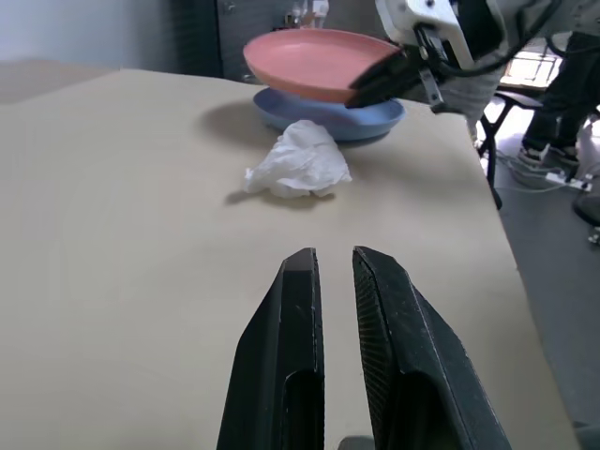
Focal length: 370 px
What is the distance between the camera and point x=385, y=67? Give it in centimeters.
33.1 centimeters
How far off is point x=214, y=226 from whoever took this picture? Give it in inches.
11.0 inches
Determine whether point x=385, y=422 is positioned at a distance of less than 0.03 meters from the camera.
Nope
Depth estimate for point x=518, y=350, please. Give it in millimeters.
202 millimeters
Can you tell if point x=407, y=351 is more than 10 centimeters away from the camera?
Nope
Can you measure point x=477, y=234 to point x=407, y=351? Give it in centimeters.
25.8 centimeters
